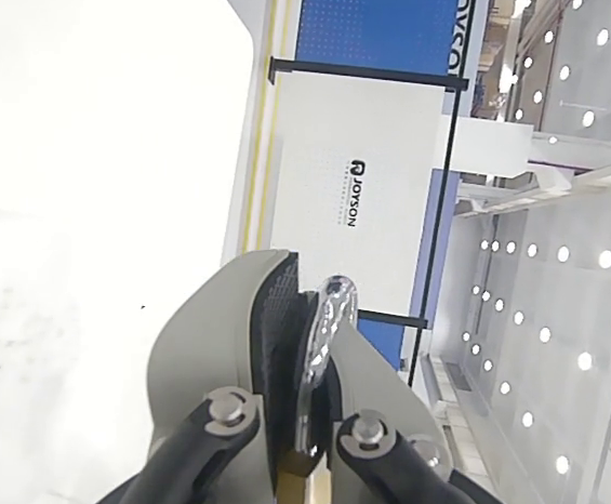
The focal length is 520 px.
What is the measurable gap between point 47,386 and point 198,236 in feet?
0.925

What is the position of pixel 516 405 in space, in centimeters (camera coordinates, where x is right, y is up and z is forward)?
(283.1, -204.3, 670.8)

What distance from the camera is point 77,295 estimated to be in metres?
0.374

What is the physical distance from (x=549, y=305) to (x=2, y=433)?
6924 millimetres

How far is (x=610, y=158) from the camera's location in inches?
218.24

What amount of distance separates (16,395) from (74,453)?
10.6cm

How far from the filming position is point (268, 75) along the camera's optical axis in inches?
127.22

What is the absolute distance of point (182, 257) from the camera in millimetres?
570

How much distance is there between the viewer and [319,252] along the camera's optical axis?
3333 mm

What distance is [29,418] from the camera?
0.335m

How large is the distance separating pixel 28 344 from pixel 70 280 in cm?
5.6

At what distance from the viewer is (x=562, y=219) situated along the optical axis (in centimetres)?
629.1

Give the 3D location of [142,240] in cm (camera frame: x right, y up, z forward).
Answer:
(-14.6, 1.0, 46.5)

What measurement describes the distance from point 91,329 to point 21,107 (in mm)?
176

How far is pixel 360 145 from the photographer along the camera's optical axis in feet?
10.594

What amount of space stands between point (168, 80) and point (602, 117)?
6.490 m

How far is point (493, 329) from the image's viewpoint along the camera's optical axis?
23.294 feet

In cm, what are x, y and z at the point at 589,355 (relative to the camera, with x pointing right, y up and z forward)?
(317.7, -114.4, 559.6)
